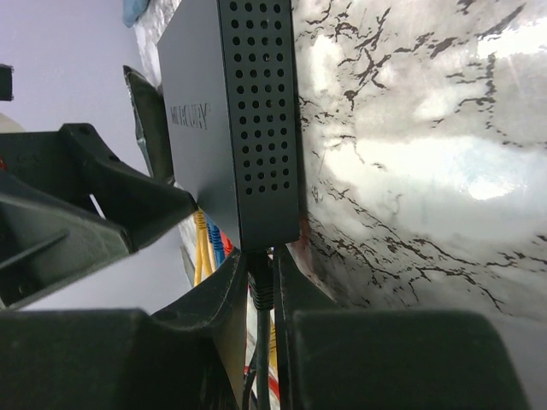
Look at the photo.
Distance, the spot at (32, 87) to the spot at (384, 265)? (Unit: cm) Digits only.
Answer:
71.4
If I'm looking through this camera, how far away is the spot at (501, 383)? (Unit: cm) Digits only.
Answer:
2.9
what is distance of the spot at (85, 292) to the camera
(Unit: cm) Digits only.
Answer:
72.8
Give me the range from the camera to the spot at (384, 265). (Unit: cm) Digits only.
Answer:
9.9
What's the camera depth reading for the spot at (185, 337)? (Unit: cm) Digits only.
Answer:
4.4
